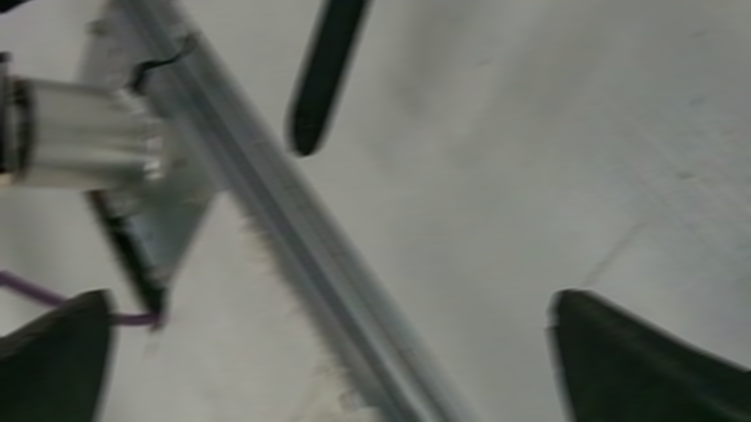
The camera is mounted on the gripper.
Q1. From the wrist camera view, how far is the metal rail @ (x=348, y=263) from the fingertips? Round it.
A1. Distance is 0.19 meters.

